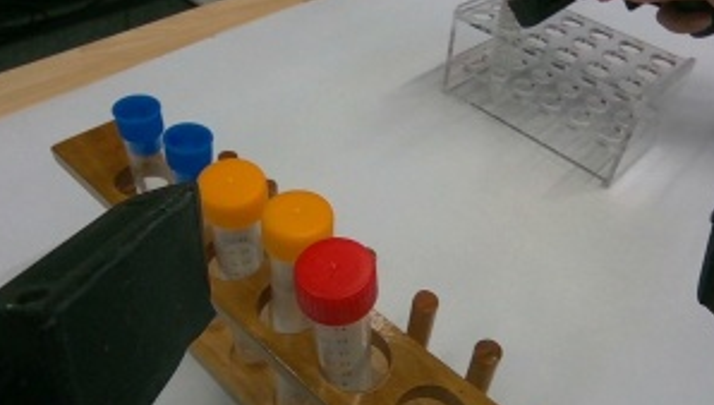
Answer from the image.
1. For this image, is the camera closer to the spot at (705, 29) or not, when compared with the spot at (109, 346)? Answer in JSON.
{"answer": false}
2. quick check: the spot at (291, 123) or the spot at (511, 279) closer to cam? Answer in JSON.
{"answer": "spot at (511, 279)"}
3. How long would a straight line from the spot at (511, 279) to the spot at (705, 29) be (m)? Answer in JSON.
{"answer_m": 0.227}
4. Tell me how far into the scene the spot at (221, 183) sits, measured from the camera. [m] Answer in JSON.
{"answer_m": 0.164}
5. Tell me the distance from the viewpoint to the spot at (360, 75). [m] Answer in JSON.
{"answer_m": 0.440}
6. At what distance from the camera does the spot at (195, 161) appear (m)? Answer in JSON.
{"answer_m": 0.183}
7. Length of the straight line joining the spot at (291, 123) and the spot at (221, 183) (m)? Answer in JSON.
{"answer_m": 0.233}
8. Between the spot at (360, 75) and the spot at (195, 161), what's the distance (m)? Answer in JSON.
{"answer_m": 0.280}
